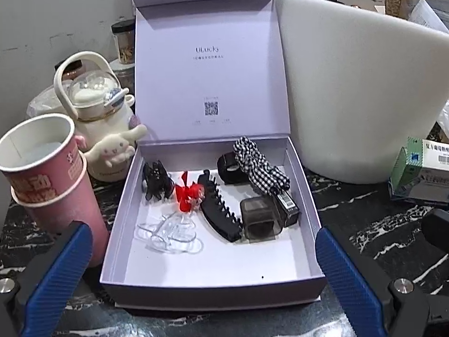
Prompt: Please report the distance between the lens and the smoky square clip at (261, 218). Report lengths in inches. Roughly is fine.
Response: Roughly 13 in.

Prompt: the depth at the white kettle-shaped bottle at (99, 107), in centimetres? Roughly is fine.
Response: About 36 cm from the camera.

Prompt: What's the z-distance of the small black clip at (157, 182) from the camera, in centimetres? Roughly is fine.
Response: Roughly 40 cm.

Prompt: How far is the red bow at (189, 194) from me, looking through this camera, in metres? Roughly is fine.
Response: Close to 0.37 m.

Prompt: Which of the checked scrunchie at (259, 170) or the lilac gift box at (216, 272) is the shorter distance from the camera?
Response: Looks like the lilac gift box.

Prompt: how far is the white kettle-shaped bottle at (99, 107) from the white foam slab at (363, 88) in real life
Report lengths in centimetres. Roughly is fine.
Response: Approximately 34 cm.

